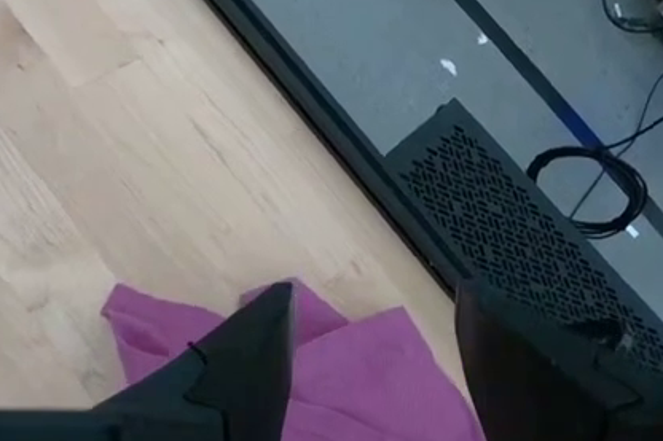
the magenta cloth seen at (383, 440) left-right relation to gripper	right
TCP to the magenta cloth along tool axis (cm)	11.1
